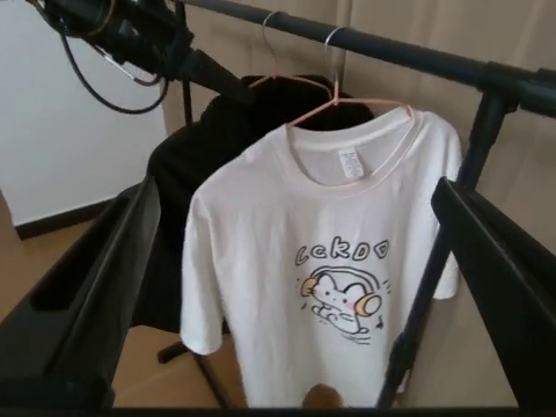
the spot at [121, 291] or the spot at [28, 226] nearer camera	the spot at [121, 291]
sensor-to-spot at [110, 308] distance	10.1cm
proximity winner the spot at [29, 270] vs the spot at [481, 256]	the spot at [481, 256]
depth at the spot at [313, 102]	58.9cm
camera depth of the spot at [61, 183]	174.6cm
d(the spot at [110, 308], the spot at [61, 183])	192.6cm
